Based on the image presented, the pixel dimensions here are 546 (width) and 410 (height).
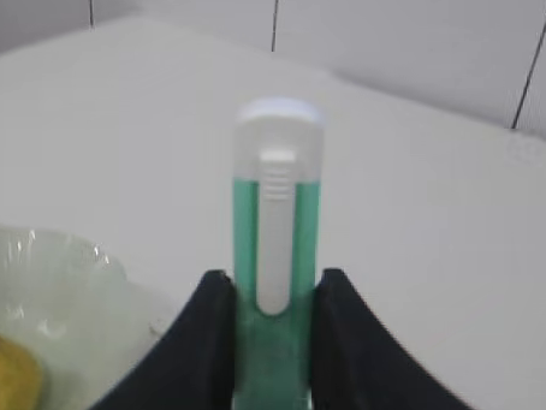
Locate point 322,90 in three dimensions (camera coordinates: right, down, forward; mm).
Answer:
(76, -175, 891)

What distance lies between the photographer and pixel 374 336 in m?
0.09

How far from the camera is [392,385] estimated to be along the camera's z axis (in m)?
0.08

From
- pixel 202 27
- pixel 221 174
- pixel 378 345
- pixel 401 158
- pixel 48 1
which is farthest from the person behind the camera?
pixel 48 1

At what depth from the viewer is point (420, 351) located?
18.73 inches

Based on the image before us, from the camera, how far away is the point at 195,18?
1056 millimetres

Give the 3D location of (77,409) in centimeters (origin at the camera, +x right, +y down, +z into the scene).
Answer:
(-12.8, 13.3, 40.0)

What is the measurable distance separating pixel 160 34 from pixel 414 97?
468 mm

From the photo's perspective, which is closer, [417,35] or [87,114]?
[87,114]

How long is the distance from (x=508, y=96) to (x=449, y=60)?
9.6 cm

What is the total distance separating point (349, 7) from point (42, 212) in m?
0.55

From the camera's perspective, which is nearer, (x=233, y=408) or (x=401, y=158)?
(x=233, y=408)

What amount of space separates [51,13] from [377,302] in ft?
3.54

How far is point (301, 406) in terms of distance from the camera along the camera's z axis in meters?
0.12

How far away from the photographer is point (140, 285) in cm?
51.2

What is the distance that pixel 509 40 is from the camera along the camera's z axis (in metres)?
0.78

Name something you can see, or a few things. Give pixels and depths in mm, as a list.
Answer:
- knife (273, 247): 100 mm

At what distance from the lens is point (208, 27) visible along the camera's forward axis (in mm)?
1046
